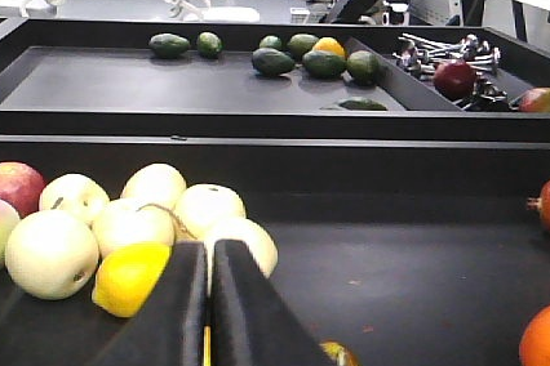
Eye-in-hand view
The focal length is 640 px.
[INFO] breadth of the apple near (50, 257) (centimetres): 8
